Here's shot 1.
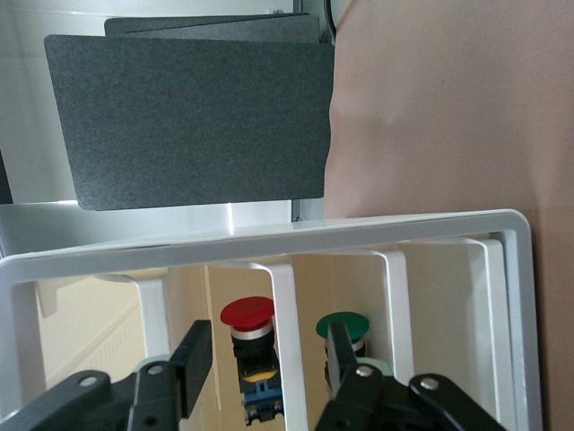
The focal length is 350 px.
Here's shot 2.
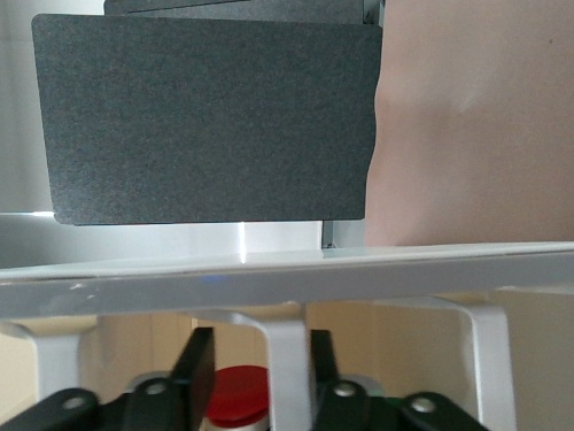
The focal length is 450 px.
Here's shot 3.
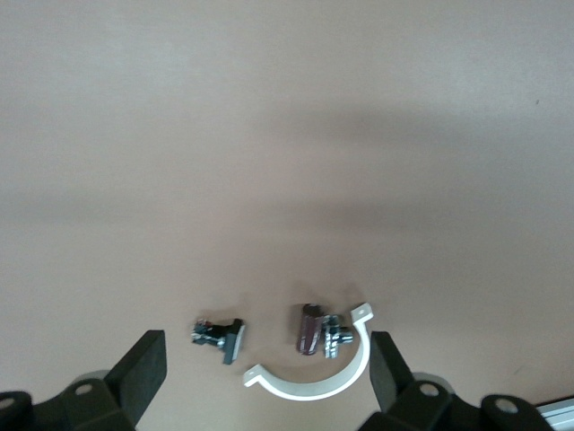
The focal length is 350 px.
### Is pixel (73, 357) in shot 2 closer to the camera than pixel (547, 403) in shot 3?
yes

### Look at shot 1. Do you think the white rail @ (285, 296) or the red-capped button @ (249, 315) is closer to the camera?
the white rail

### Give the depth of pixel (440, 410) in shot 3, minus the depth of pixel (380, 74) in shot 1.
-30.6 centimetres

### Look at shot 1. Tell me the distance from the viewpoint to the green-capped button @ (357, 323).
25.0 centimetres

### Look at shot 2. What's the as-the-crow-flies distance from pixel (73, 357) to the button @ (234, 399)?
7.4 centimetres

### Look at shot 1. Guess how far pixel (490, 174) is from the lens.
24.5 centimetres

